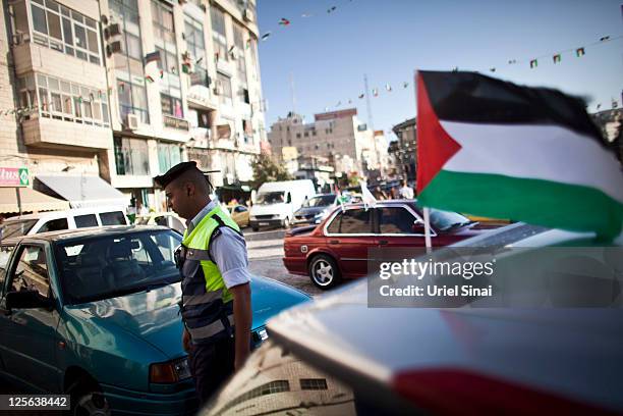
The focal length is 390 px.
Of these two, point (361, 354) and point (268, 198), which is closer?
point (361, 354)

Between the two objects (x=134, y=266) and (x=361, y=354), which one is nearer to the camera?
(x=361, y=354)

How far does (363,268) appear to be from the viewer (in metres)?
7.03

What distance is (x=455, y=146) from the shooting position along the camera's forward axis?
125 centimetres

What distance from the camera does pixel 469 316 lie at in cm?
101

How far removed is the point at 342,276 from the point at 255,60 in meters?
44.2

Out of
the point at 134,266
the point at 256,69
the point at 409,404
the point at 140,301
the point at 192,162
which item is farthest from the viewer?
the point at 256,69

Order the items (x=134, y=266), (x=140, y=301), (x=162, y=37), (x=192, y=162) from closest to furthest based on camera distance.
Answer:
1. (x=192, y=162)
2. (x=140, y=301)
3. (x=134, y=266)
4. (x=162, y=37)

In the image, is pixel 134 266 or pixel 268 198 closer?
pixel 134 266

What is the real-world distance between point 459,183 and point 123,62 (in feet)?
93.1

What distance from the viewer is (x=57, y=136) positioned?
1952 cm

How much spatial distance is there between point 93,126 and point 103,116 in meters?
1.26

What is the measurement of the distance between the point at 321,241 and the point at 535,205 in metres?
6.36

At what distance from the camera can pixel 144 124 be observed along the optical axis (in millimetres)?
26219

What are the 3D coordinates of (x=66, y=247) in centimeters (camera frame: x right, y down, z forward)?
(-221, 35, 353)

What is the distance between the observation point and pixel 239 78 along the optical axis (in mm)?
42094

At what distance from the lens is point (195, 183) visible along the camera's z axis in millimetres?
2557

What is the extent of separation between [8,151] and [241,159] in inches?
907

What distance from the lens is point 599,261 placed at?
137 cm

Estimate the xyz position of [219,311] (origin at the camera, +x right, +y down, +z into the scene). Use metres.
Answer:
(-0.55, 0.62, 2.34)

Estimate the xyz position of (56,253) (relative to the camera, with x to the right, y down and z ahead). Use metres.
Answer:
(-2.22, 0.39, 3.40)

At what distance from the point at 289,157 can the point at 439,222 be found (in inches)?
2377

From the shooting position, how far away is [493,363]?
0.73m
